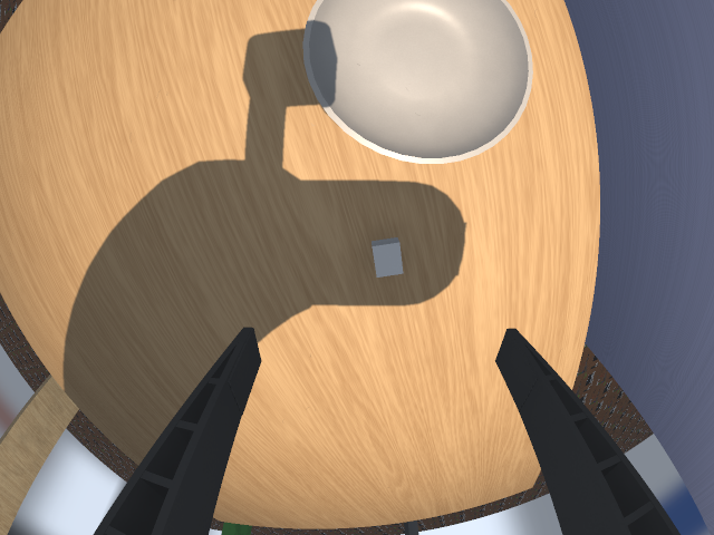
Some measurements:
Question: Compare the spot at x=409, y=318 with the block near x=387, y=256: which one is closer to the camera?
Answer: the block near x=387, y=256

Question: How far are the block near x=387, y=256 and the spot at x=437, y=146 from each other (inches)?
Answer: 2.9 in

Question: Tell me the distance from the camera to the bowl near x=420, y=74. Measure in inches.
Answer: 5.5 in

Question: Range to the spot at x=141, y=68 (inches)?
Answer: 5.1 in

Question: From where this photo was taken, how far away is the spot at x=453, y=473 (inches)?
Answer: 13.1 in

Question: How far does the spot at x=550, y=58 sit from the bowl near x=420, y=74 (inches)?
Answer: 3.8 in

